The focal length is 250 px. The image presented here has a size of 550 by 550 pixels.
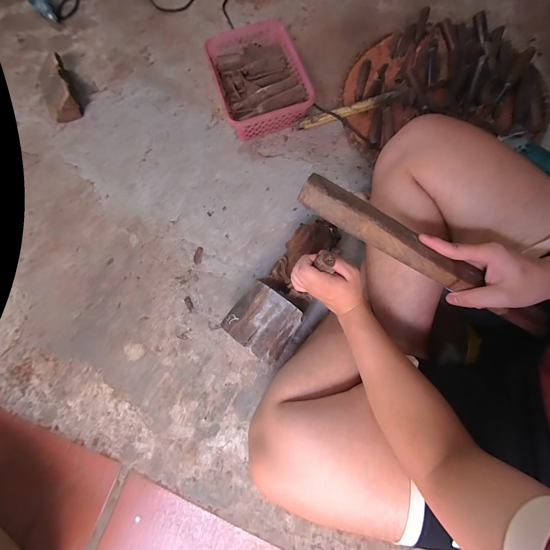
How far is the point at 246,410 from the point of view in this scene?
20.89 inches

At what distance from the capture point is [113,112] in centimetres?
70.9

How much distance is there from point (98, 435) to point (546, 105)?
131.9 centimetres

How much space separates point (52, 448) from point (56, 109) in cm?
84.1

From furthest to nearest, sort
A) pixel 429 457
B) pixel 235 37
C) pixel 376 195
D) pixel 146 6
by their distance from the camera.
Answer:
pixel 146 6 > pixel 235 37 > pixel 376 195 > pixel 429 457

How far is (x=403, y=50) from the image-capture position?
68.2cm

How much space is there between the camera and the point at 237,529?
494 millimetres

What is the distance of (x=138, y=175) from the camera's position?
2.170ft

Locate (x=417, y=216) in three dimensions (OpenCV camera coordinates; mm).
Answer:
(218, -89, 382)

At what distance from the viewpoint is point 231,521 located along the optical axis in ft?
1.632

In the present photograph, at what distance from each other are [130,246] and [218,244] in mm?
221

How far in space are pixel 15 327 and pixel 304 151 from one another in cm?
84.7

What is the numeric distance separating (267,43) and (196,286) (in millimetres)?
699

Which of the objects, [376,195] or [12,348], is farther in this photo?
[12,348]

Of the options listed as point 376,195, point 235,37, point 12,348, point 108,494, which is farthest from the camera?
point 235,37

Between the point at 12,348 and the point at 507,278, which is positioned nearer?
the point at 507,278

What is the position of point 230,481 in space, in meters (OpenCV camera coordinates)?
(-0.091, 0.422, 0.510)

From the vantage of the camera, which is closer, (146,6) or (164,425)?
(164,425)

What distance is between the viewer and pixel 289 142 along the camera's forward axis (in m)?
0.678

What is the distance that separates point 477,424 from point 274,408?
29.2 cm

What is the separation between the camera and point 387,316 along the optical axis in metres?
0.442

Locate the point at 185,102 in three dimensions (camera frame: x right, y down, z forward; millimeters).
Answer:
(-257, -497, 720)

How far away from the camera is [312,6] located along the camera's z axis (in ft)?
2.486
